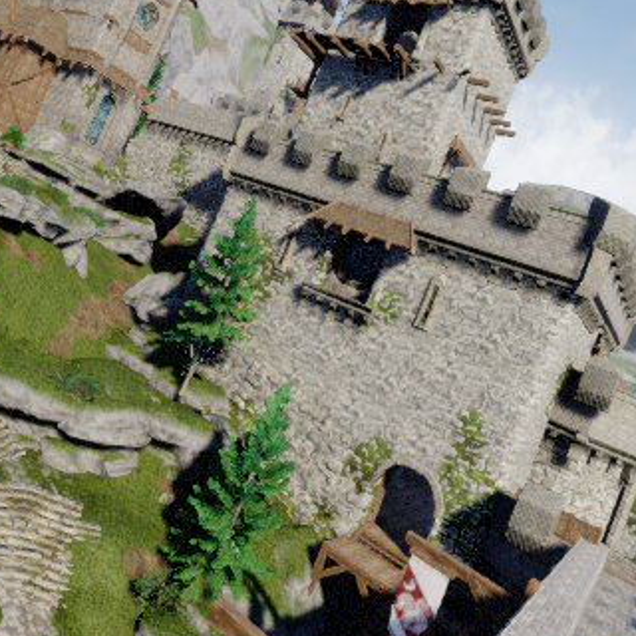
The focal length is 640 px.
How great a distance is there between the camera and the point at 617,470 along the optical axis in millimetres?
33487

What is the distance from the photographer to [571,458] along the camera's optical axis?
106 ft

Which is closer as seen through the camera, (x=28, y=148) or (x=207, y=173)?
(x=28, y=148)

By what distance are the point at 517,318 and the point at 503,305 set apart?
82 cm

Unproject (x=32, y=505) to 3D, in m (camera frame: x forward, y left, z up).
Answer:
(23.39, 10.46, -6.73)

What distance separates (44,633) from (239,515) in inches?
315

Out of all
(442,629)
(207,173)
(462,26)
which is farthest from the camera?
(207,173)

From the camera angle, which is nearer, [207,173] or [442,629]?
[442,629]

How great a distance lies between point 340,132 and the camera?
40971 mm

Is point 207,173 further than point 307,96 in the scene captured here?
Yes

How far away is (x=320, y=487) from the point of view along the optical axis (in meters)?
32.1

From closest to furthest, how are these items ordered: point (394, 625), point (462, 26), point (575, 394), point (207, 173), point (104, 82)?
point (394, 625) < point (575, 394) < point (462, 26) < point (104, 82) < point (207, 173)

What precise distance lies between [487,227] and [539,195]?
2600 millimetres

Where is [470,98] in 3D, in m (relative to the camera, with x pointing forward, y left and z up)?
(40.23, -9.53, 14.06)

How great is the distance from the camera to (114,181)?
4582cm

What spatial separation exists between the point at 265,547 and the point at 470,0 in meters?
32.9

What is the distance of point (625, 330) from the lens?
46.1 m

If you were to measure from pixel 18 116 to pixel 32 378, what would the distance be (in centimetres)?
2338

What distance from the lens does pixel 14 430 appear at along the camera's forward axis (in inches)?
1030

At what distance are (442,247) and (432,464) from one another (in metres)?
9.76

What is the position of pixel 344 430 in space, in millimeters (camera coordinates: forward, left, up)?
(32446, -1098, -5120)

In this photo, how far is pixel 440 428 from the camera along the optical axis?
100ft

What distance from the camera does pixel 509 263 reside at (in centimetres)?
2985
